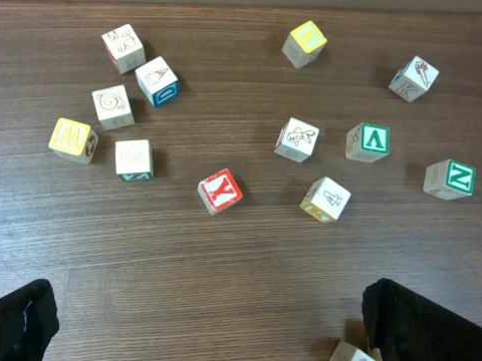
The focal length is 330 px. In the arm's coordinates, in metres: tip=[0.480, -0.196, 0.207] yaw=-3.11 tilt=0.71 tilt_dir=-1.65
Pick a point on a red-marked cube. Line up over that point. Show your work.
Red-marked cube: at (218, 189)
Going straight down, the gripper lands at: (193, 274)
Error right in the image ≈ 0.019 m
Error up in the image ≈ 0.074 m
Image right, in the arm's axes = (cos(yaw), sin(yaw)) = (cos(-3.11), sin(-3.11)) = (-1.000, -0.032)
Image up, in the arm's axes = (-sin(yaw), cos(yaw)) = (0.032, -1.000)
Move = error right · image right + error up · image up = 0.019 · (-1.000, -0.032) + 0.074 · (0.032, -1.000) = (-0.017, -0.075) m
Goal = tip + move = (0.480, -0.196) + (-0.017, -0.075) = (0.463, -0.271) m
Distance to move = √((-0.017)² + (-0.075)²) = 0.077 m
Lined up already (within 0.02 m)? 0.077 ≥ 0.02, so no
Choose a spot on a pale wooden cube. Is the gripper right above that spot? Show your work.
Pale wooden cube: at (450, 175)
Going straight down, the gripper lands at: (193, 274)
Error right in the image ≈ 0.248 m
Error up in the image ≈ 0.095 m
Image right, in the arm's axes = (cos(yaw), sin(yaw)) = (cos(-3.11), sin(-3.11)) = (-1.000, -0.032)
Image up, in the arm's axes = (-sin(yaw), cos(yaw)) = (0.032, -1.000)
Move = error right · image right + error up · image up = 0.248 · (-1.000, -0.032) + 0.095 · (0.032, -1.000) = (-0.245, -0.103) m
Goal = tip + move = (0.480, -0.196) + (-0.245, -0.103) = (0.235, -0.299) m
Distance to move = √((-0.245)² + (-0.103)²) = 0.266 m
Lined up (within 0.02 m)? 0.266 ≥ 0.02, so no
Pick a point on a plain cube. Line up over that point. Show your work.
Plain cube: at (298, 135)
Going straight down, the gripper lands at: (193, 274)
Error right in the image ≈ 0.096 m
Error up in the image ≈ 0.129 m
Image right, in the arm's axes = (cos(yaw), sin(yaw)) = (cos(-3.11), sin(-3.11)) = (-1.000, -0.032)
Image up, in the arm's axes = (-sin(yaw), cos(yaw)) = (0.032, -1.000)
Move = error right · image right + error up · image up = 0.096 · (-1.000, -0.032) + 0.129 · (0.032, -1.000) = (-0.092, -0.132) m
Goal = tip + move = (0.480, -0.196) + (-0.092, -0.132) = (0.388, -0.328) m
Distance to move = √((-0.092)² + (-0.132)²) = 0.161 m
Lined up already (within 0.02 m)? 0.161 ≥ 0.02, so no
